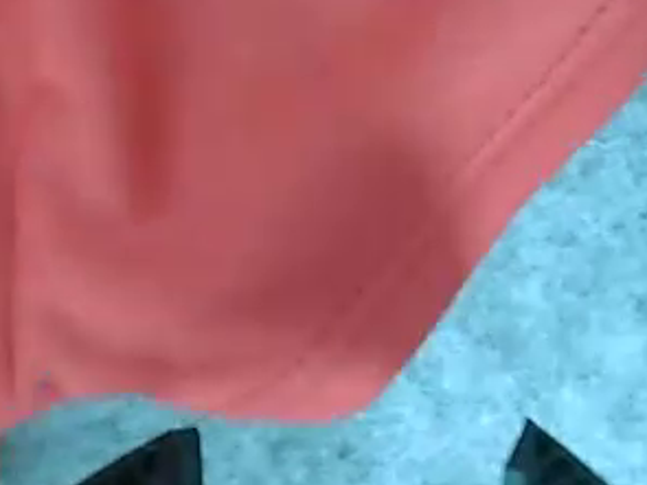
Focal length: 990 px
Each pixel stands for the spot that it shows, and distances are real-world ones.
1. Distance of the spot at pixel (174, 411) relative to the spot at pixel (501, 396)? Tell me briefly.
I get 2.0 inches.
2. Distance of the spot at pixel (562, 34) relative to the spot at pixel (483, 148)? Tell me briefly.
I get 0.7 inches.
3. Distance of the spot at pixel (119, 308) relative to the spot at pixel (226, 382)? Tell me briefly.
I get 0.8 inches.
